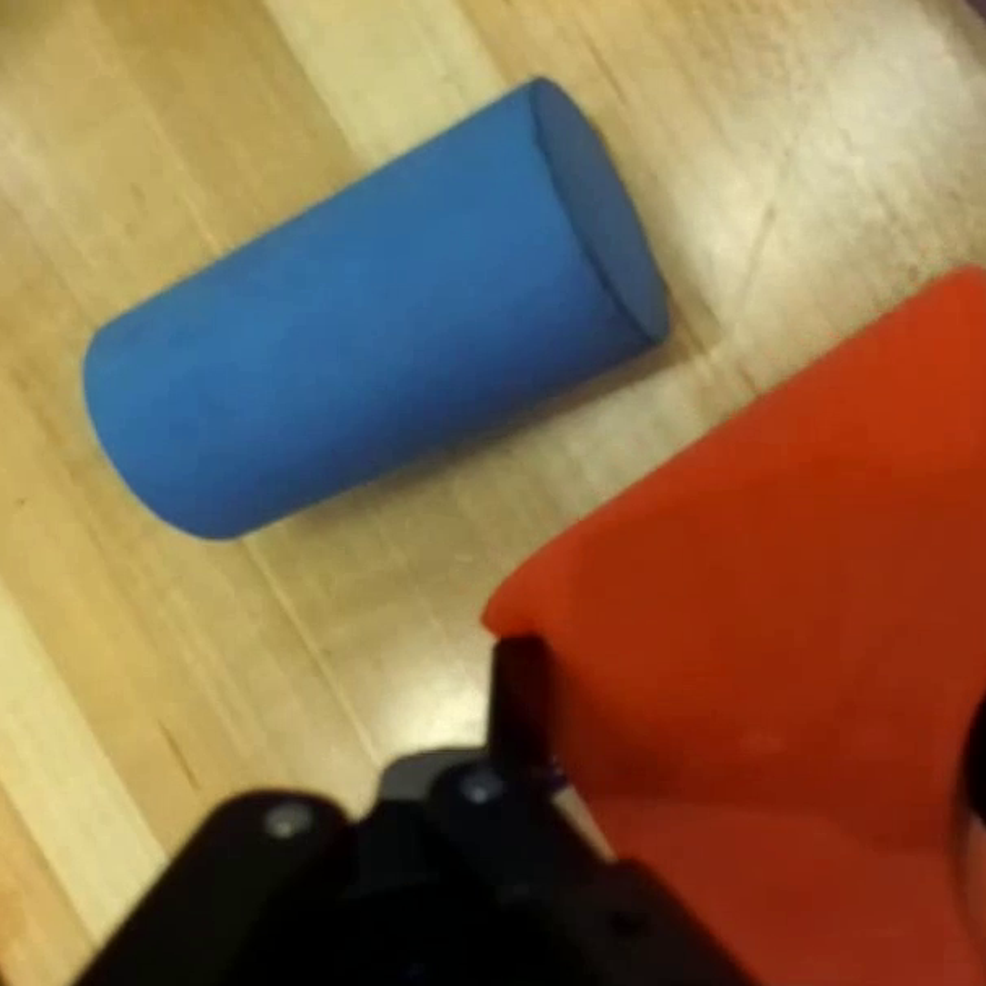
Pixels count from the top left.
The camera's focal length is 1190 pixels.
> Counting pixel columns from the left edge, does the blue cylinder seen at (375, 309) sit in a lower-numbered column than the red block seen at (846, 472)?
yes
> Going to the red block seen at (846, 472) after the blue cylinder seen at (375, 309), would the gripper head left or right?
right
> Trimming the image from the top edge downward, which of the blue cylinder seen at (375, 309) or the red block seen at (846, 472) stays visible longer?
the red block
